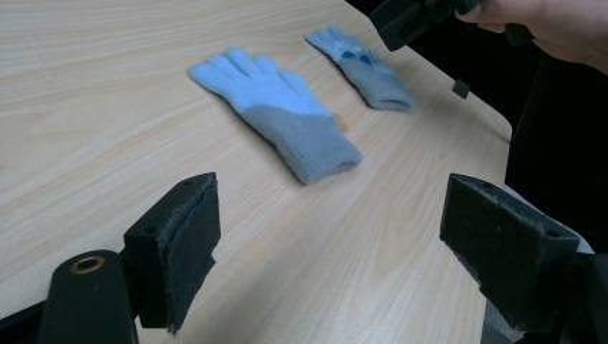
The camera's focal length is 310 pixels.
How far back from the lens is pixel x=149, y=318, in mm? 69mm.
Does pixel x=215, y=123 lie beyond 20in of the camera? no
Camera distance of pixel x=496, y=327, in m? Roughly 0.191m from the viewpoint.
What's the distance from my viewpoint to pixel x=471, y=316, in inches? Depth: 7.4in.
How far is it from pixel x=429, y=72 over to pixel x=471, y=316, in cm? It's about 32.5cm.
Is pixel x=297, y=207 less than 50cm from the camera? yes
